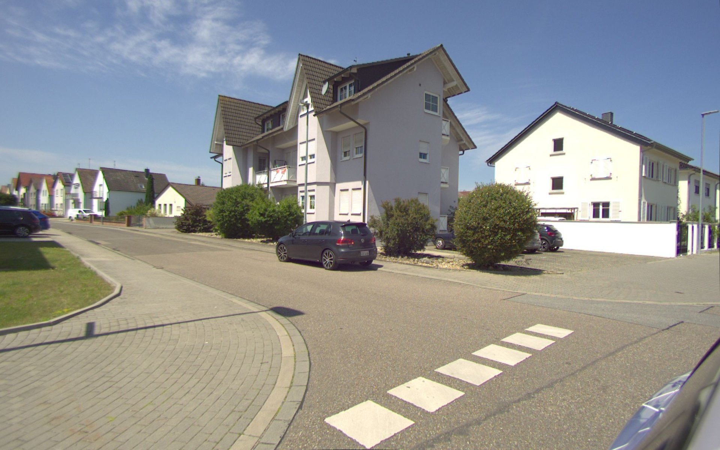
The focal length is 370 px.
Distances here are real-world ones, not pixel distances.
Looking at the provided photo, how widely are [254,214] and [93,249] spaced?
7.45m

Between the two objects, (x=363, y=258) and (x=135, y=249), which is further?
(x=135, y=249)

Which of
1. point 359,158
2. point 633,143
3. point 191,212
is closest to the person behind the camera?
point 359,158

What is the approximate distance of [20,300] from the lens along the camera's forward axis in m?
6.38

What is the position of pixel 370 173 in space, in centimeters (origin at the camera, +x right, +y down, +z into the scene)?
(79, -229, 1890)

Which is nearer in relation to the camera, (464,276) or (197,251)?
(464,276)

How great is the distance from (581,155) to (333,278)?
24863 millimetres

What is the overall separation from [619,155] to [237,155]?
27.1 meters

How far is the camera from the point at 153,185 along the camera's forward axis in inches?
2421

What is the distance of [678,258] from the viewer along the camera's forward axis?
1775 cm

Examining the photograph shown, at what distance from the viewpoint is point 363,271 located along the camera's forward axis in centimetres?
1118

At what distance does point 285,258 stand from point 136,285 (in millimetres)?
5808

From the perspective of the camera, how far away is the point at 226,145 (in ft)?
98.0

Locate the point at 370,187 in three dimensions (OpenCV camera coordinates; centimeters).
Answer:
(78, -161, 1892)

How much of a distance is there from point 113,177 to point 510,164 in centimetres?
5732

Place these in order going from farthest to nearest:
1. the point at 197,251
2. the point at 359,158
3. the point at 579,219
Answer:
the point at 579,219 → the point at 359,158 → the point at 197,251

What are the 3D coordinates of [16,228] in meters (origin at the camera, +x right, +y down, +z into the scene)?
(-17.55, 0.38, 19.27)

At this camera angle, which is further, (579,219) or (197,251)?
(579,219)

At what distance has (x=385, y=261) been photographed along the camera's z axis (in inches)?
516

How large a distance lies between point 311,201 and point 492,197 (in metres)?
13.0

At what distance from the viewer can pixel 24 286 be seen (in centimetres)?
735

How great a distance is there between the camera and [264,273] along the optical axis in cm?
1018

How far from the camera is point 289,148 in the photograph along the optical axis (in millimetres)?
25942
